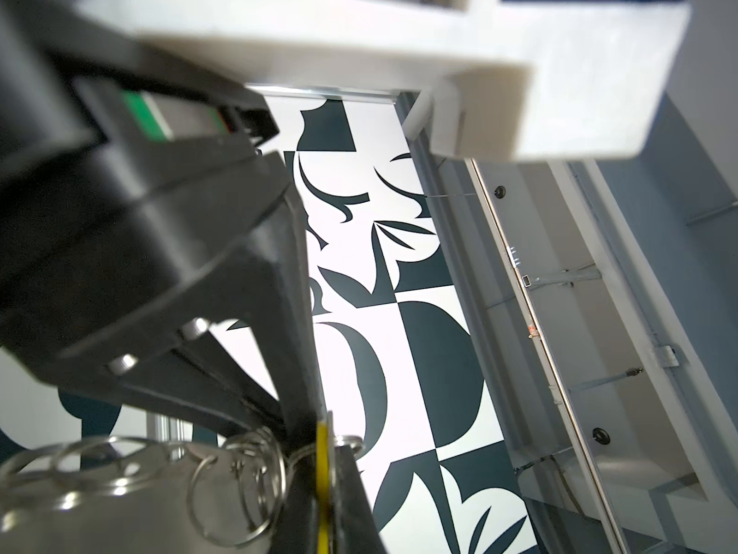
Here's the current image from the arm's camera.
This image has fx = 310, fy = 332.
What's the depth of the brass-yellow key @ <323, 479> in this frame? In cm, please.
Around 7.2 cm.
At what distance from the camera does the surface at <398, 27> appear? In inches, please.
Around 1.9 in.
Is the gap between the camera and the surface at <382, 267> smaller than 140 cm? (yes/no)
Yes.
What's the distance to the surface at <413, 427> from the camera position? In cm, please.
Around 52.8 cm.
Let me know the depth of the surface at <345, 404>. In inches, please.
Around 19.7 in.
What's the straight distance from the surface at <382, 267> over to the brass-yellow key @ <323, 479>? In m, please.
Around 0.547 m.
